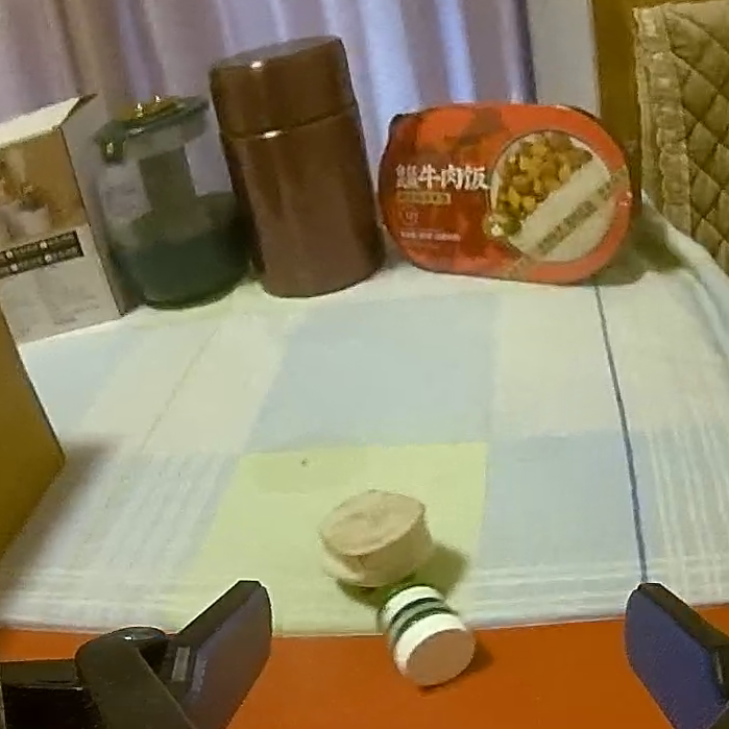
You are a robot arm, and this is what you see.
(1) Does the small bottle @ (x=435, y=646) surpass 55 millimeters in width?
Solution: Nope.
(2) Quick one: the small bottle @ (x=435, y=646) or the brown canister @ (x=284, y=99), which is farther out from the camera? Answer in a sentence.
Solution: Between the brown canister @ (x=284, y=99) and the small bottle @ (x=435, y=646), the object deeper in the scene is the brown canister.
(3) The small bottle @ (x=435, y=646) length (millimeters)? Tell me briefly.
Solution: At its longest, the small bottle @ (x=435, y=646) measures roughly 41 millimeters.
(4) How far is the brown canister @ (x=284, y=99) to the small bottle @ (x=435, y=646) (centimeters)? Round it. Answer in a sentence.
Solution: The segment joining the brown canister @ (x=284, y=99) and the small bottle @ (x=435, y=646) has a length of 42 centimeters.
